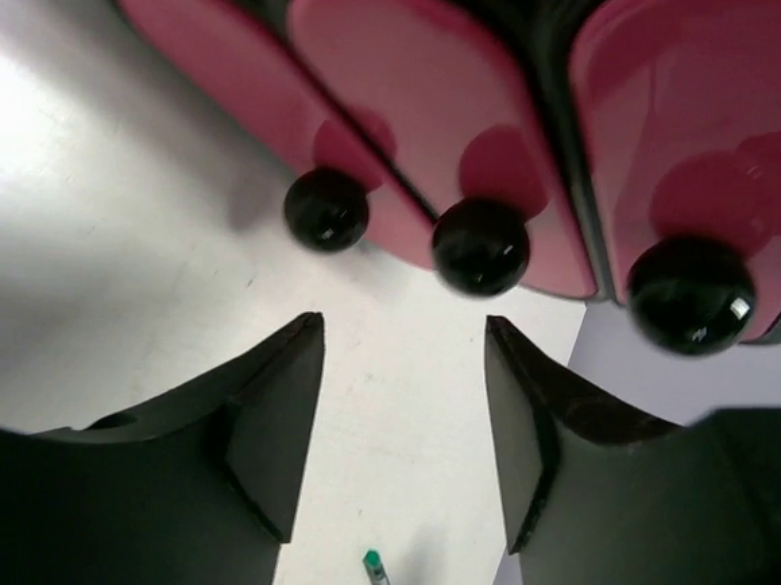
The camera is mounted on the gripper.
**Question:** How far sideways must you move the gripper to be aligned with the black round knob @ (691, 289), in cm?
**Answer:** That's 7.0 cm to the right.

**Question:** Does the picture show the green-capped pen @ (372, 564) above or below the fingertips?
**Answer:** The green-capped pen @ (372, 564) appears below the fingertips in the picture.

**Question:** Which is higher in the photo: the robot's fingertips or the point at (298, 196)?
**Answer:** In the photo, the point at (298, 196) appears higher than the robot's fingertips.

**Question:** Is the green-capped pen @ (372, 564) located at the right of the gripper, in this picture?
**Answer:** No.

